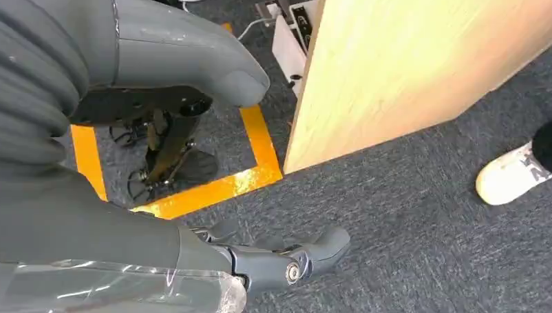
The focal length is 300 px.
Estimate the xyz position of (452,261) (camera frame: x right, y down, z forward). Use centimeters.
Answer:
(47.0, 28.0, 79.0)

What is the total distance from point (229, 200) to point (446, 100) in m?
0.619

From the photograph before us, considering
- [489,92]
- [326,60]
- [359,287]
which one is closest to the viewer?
[326,60]

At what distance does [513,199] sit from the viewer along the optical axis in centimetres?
87.9

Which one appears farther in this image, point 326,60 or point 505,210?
point 505,210

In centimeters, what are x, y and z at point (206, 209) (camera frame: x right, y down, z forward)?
(-18.5, 13.9, 78.1)

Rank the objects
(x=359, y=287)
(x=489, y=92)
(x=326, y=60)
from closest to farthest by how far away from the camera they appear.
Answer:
(x=326, y=60)
(x=359, y=287)
(x=489, y=92)

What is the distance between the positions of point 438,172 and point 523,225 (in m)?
0.274

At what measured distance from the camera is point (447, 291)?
75.9 centimetres

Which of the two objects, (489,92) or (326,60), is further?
(489,92)

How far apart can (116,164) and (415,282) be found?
0.858 metres

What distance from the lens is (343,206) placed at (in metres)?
0.820

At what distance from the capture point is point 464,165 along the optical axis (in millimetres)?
909

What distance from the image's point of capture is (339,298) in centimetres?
72.7

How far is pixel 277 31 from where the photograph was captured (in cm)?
93.6

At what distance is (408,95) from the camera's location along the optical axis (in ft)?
2.117

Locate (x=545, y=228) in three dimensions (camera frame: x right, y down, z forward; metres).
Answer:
(0.772, 0.206, 0.856)

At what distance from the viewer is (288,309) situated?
70.8cm

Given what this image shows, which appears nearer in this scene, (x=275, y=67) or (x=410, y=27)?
(x=410, y=27)

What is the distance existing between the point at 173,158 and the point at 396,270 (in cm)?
62.1

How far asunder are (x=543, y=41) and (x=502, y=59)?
84 mm

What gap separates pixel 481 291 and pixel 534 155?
14.60 inches

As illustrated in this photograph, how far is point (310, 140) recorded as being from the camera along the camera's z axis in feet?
2.192
